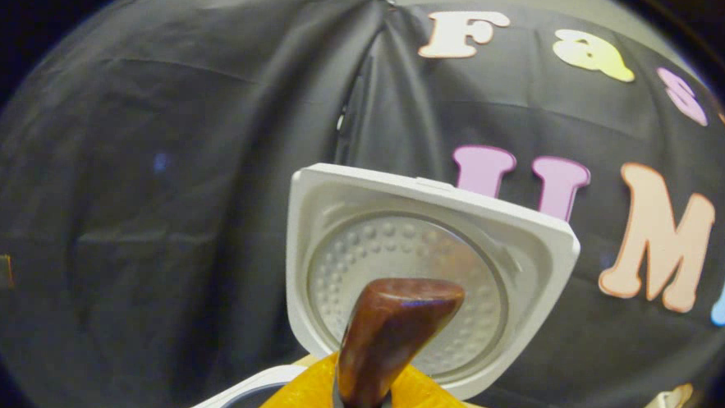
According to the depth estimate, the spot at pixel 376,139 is 734 mm from the camera.
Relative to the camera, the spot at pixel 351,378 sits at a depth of 74 mm.
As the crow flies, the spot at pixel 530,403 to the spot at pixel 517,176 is 655 mm.
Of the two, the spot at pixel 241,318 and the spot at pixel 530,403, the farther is the spot at pixel 241,318.
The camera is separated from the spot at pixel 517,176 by 533 mm.
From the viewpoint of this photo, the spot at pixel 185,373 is 546 mm away.
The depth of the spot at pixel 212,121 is 617 mm.
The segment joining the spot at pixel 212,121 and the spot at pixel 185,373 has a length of 896 mm.
